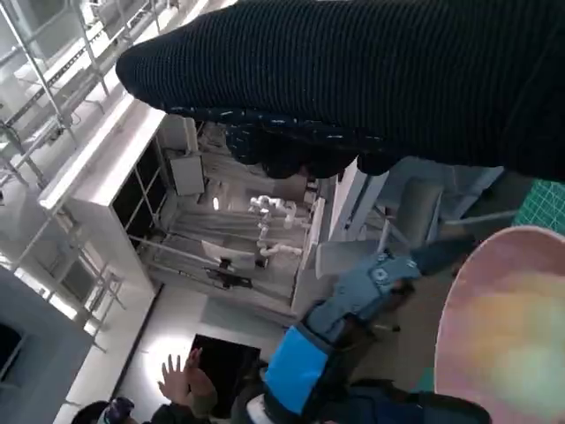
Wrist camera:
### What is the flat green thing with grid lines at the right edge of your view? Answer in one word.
Mat

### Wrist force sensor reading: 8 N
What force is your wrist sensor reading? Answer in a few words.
8 N

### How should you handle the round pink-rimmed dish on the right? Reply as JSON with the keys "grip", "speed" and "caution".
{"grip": "gentle, on the rim", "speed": "slow", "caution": "keep it level and don't squeeze hard, as it may be breakable"}

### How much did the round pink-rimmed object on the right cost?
I can't tell its price from this photo.

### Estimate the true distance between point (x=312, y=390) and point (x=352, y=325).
4 cm

